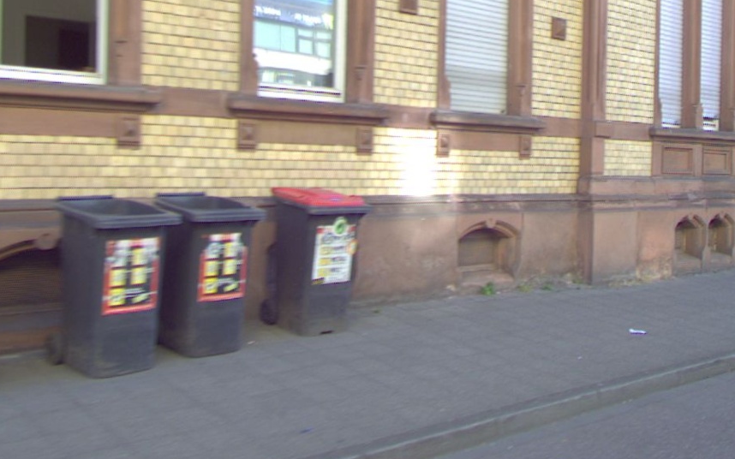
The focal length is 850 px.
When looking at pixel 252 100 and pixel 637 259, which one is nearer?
pixel 252 100

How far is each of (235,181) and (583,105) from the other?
4587mm

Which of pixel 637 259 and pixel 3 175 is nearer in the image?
pixel 3 175

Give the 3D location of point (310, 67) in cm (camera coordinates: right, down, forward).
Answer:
(-55, -152, 820)

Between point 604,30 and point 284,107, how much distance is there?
443 cm

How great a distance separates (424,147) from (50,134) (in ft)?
11.6

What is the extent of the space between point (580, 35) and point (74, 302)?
6.43 m

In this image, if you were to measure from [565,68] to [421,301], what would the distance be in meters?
3.25

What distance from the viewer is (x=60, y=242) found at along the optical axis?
5.68 metres

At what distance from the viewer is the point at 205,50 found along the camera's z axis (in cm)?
650

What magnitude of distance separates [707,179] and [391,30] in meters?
5.46

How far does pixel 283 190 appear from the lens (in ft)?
21.7

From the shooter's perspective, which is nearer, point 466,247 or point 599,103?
point 466,247

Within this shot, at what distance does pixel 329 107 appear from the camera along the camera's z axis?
282 inches

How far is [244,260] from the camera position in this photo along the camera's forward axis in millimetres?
5903

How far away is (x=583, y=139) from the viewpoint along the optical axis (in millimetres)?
9580

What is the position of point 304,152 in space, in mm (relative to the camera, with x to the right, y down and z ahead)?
(-536, -629, 7177)

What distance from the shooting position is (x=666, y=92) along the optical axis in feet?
35.2

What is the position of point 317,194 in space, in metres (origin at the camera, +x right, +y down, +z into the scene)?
(-0.38, -0.26, 6.45)

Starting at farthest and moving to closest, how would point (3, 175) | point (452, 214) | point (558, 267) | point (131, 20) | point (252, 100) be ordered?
point (558, 267) → point (452, 214) → point (252, 100) → point (131, 20) → point (3, 175)

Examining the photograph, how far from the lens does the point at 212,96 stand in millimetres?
6571

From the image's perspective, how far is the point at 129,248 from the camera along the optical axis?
17.1ft

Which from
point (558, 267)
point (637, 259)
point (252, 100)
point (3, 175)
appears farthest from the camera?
point (637, 259)
